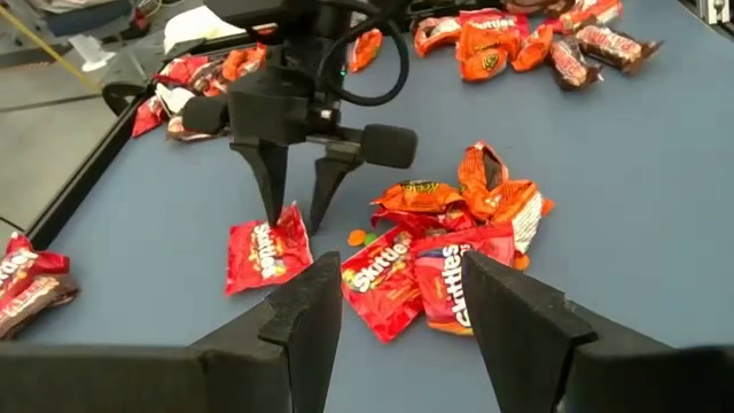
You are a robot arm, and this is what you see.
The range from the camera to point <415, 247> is twenty-eight centimetres.
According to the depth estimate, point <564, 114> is thirty-six centimetres from the camera.
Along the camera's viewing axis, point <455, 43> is forty-eight centimetres out.
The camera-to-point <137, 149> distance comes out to forty-eight centimetres.
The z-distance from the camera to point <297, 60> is twenty-seven centimetres.
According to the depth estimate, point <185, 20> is one hundred forty-seven centimetres from the camera.
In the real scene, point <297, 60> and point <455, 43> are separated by twenty-nine centimetres, point to point.
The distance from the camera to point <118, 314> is thirty-one centimetres.
